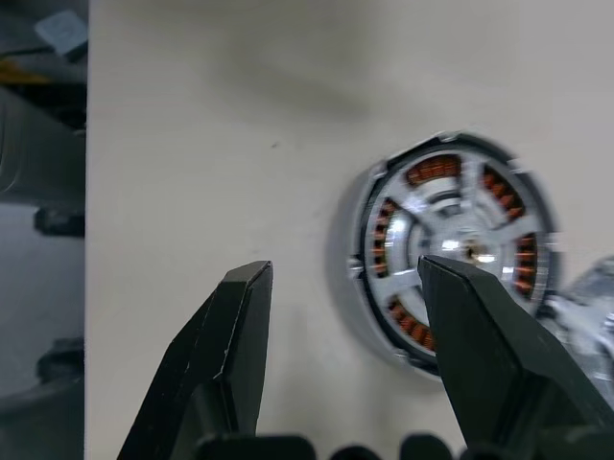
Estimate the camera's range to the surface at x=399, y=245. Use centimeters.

14.3 centimeters

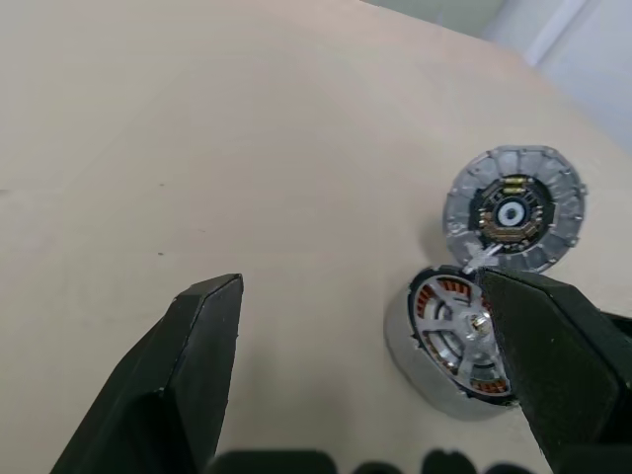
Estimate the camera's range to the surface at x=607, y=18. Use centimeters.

86.4 centimeters

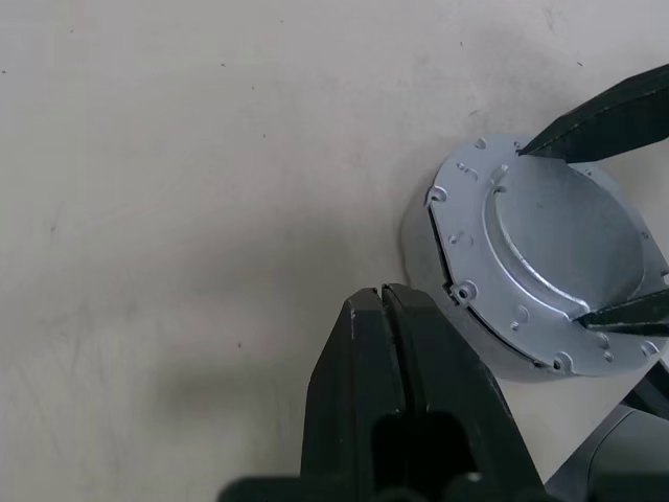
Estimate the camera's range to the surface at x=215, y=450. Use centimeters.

11.8 centimeters

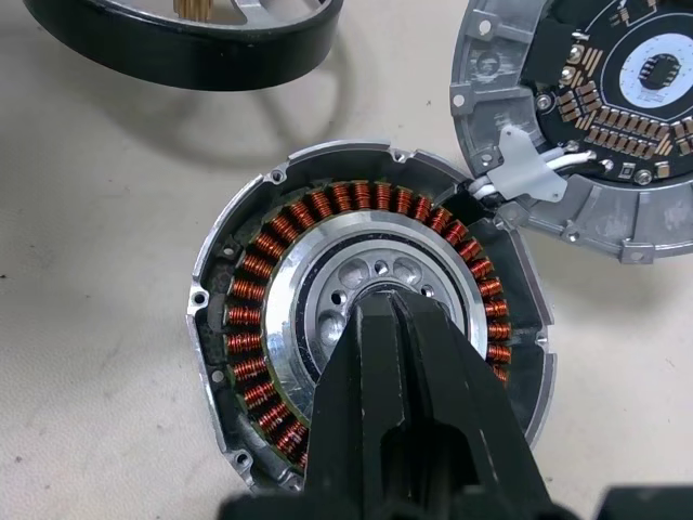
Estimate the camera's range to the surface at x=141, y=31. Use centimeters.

8.8 centimeters

